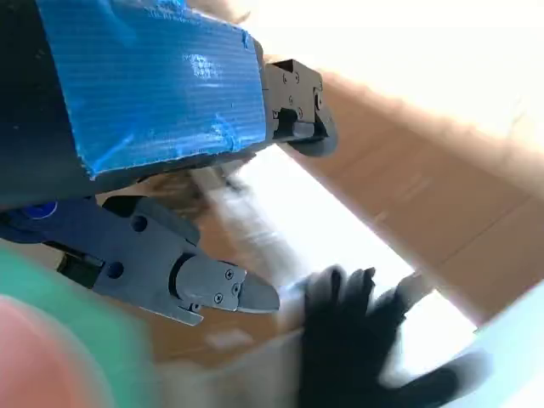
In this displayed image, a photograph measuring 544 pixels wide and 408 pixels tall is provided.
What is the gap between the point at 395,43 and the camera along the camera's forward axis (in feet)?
9.71

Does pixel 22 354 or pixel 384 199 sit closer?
pixel 22 354

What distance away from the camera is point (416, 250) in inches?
73.18

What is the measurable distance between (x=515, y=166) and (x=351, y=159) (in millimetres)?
1026

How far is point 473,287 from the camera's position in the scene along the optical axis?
1.61m

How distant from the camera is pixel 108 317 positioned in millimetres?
556

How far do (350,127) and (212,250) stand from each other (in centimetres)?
150.9

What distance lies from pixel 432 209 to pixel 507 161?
517 mm

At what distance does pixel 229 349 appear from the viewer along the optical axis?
178.8 centimetres

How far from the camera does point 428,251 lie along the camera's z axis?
1825mm

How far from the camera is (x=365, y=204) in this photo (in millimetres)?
2216

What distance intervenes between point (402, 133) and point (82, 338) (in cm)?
246.3

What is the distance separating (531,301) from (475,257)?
0.96 m

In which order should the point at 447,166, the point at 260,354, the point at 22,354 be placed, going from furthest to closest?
the point at 447,166 > the point at 260,354 > the point at 22,354

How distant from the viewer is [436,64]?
2725mm

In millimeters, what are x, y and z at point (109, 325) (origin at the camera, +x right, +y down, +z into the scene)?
(-267, 196, 546)

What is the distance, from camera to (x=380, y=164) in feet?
7.78

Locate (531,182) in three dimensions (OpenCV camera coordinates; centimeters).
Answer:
(142.4, -13.0, 180.2)

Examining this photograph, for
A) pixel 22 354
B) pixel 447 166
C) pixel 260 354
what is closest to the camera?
pixel 22 354

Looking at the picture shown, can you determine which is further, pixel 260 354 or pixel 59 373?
pixel 260 354

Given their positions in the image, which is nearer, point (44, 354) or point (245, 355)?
point (44, 354)

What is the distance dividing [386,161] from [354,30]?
163.7 centimetres

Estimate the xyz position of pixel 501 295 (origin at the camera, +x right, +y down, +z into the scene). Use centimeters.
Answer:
(107.2, 41.4, 153.1)
